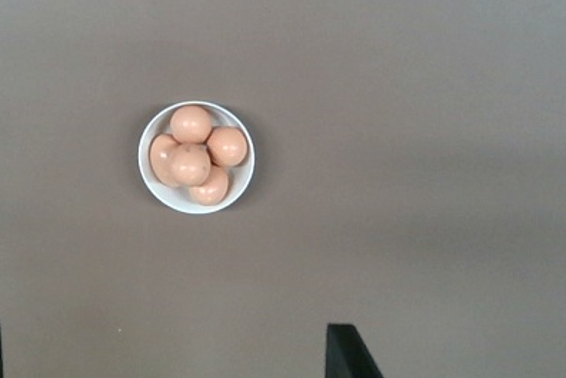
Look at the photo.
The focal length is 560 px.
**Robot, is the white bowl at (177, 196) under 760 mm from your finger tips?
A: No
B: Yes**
B

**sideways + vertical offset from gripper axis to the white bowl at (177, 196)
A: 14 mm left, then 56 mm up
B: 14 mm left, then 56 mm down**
B

